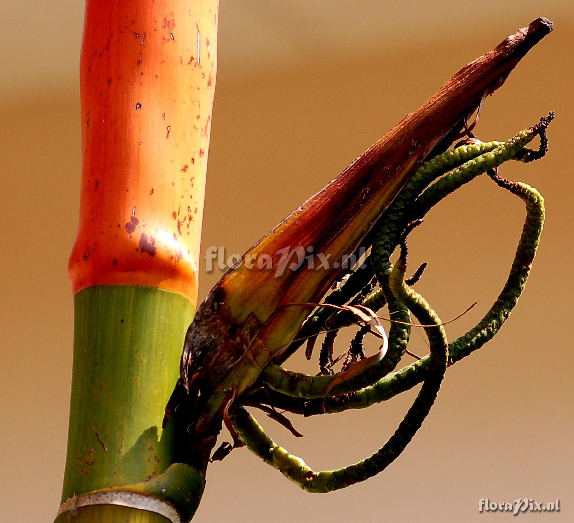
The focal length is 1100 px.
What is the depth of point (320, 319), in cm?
46.9
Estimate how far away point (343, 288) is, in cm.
47.0
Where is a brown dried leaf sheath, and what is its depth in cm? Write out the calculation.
Position in the image: (330, 231)
Opposite edges: (187, 386), (540, 18)
Apparent size = √((540 - 187)² + (386 - 18)²) = 510 px
True size ≈ 21.0 cm
Distance from the camera = focal length · true size / apparent size = 1100 · 21.0 / 510 = 45.3 cm
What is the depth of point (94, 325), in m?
0.465
